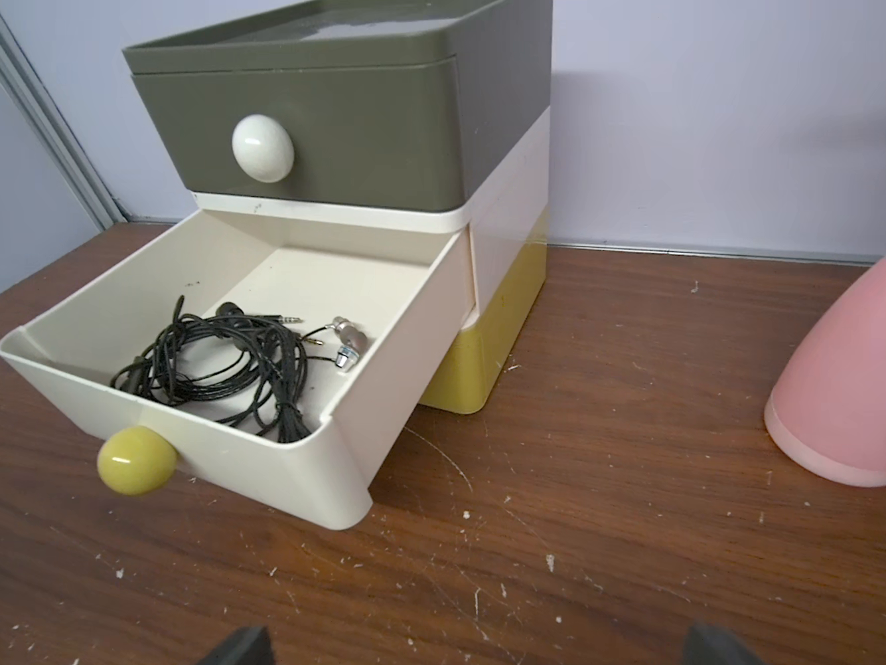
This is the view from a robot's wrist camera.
The range from the camera to the white knob is 226mm.
The depth of the pink bottle is 231mm.
To fit around the white knob, the fingers should spread 29mm.
